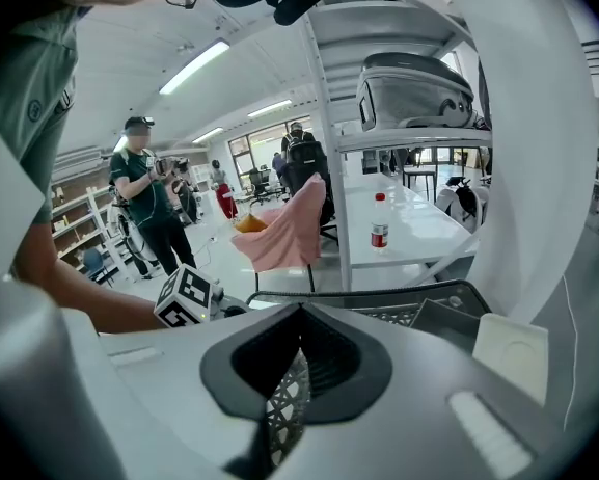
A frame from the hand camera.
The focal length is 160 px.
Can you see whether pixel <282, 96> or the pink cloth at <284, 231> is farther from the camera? Pixel <282, 96>
